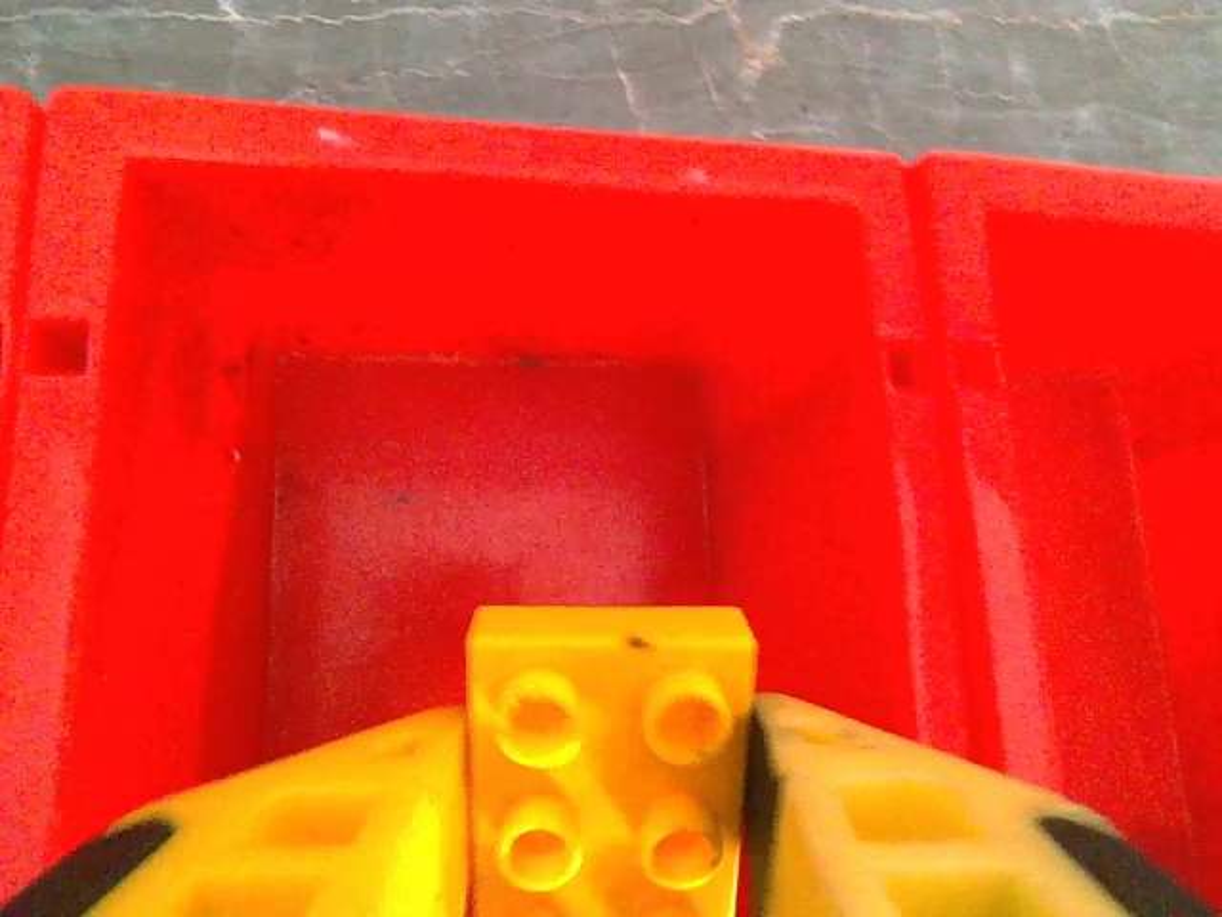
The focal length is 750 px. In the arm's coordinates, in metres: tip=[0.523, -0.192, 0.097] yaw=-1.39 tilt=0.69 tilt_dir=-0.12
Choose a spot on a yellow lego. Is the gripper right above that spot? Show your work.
Yellow lego: pixel (608, 715)
Spot straight below the gripper: (611, 738)
Gap right in the image ~ -0.003 m
Gap up in the image ~ 0.004 m
Image right, in the arm's axes = (cos(yaw), sin(yaw)) = (cos(-1.39), sin(-1.39)) = (0.180, -0.984)
Image up, in the arm's axes = (-sin(yaw), cos(yaw)) = (0.984, 0.180)
Move = gap right * image right + gap up * image up = -0.003 * (0.180, -0.984) + 0.004 * (0.984, 0.180) = (0.003, 0.004) m
New position = tip + move = (0.523, -0.192) + (0.003, 0.004) = (0.526, -0.188) m
Distance to move = sqrt(0.003**2 + 0.004**2) = 0.005 m
Lined up (within 0.02 m)? 0.005 < 0.02, so yes
